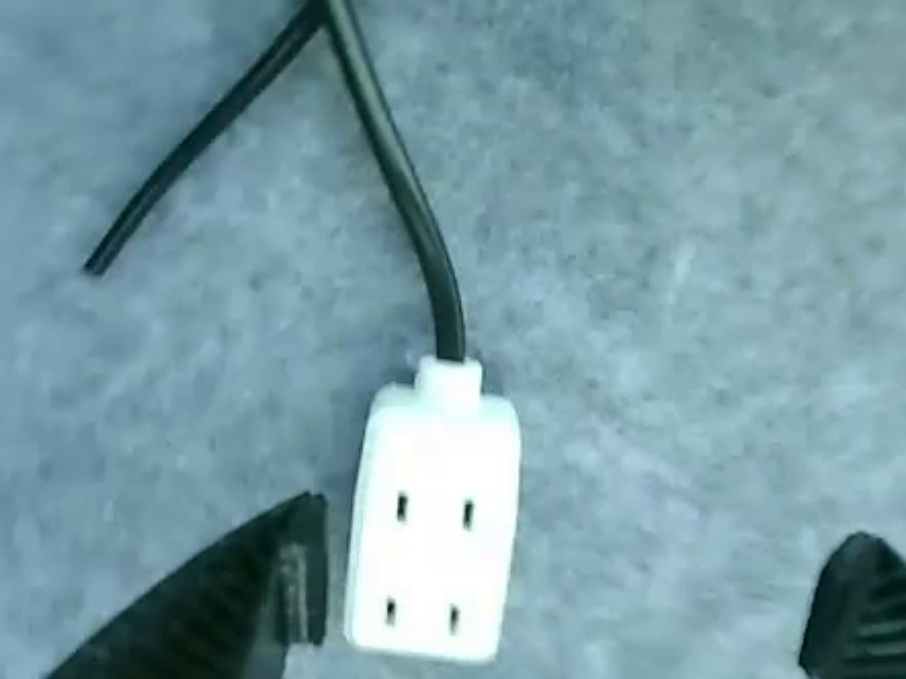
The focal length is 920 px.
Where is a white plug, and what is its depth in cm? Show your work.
Location: (435, 505)
Opposite edges: (418, 654), (453, 363)
Apparent size = sqrt((453 - 418)**2 + (654 - 363)**2) = 293 px
True size ~ 5.4 cm
Distance = focal length * true size / apparent size = 920 * 5.4 / 293 = 17.0 cm
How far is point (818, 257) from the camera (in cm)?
16.7
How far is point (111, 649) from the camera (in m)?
0.095
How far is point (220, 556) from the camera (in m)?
0.111
